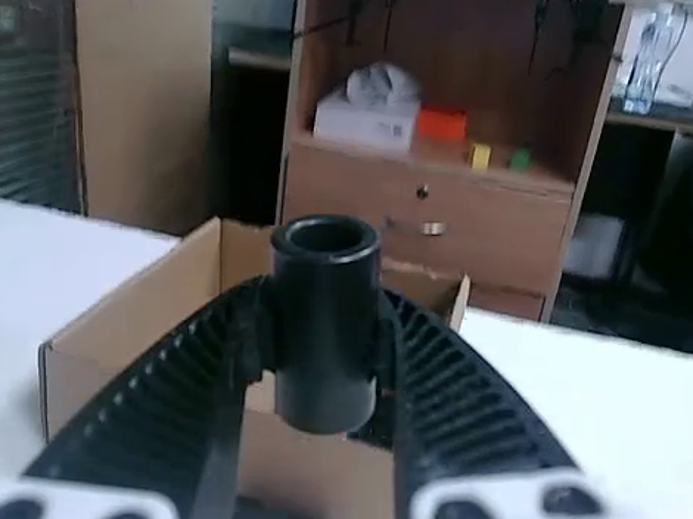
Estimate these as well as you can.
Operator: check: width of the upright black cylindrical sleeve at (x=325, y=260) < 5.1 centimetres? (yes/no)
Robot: yes
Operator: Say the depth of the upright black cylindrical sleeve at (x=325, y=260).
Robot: 12 centimetres
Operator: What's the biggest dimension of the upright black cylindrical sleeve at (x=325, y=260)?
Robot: 5 centimetres
